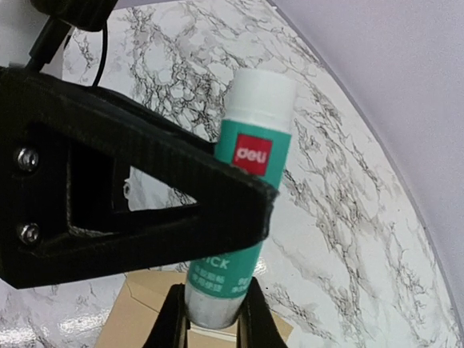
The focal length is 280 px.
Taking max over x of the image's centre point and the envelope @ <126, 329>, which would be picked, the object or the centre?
the centre
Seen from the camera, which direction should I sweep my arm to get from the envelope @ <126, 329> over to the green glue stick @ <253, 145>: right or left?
right
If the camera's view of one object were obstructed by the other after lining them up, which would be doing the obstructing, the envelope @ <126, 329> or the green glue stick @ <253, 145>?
the green glue stick
